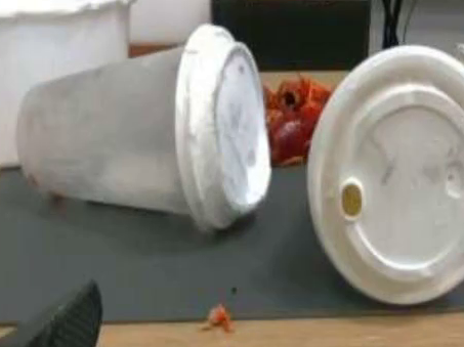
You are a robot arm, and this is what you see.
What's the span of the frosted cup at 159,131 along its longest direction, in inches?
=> 6.0 inches
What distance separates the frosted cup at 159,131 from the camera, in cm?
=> 26.3 centimetres
